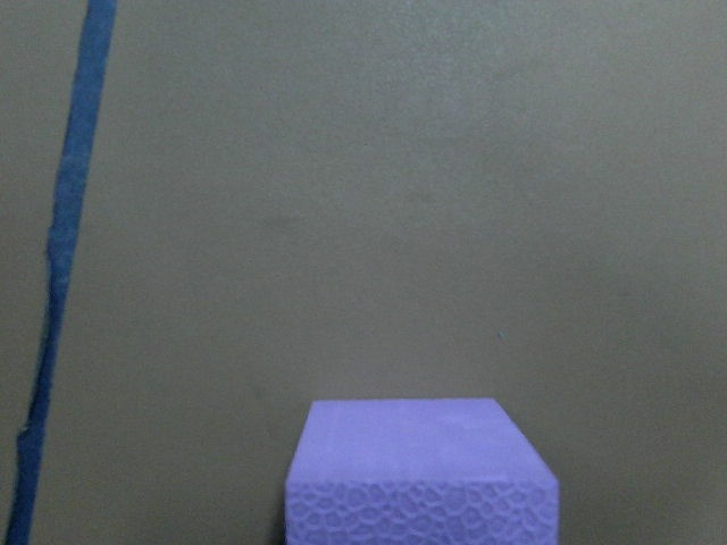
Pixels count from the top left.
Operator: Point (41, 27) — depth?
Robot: 17.0 centimeters
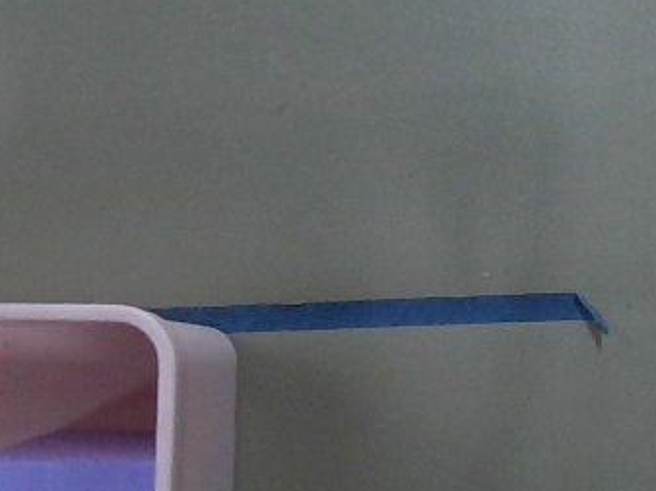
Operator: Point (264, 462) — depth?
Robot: 32.4 centimeters
